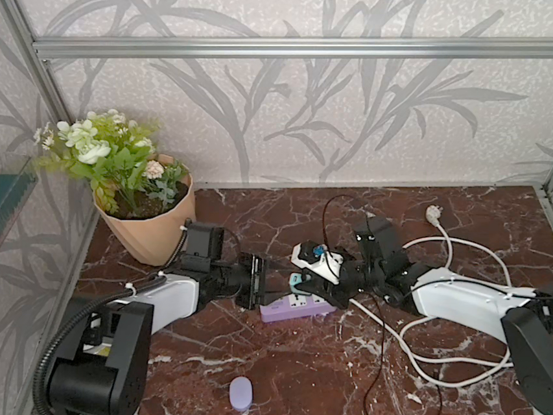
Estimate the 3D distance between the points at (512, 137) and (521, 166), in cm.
10.6
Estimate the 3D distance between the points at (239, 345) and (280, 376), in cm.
10.5
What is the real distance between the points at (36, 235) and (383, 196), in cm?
80.3
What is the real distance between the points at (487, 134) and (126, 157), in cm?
83.1
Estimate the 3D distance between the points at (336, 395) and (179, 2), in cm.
80.0
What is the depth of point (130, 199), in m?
0.969
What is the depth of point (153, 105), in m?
1.085
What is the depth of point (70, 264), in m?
1.139
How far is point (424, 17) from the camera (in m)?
0.938
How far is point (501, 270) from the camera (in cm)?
104.2
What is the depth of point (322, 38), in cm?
96.5
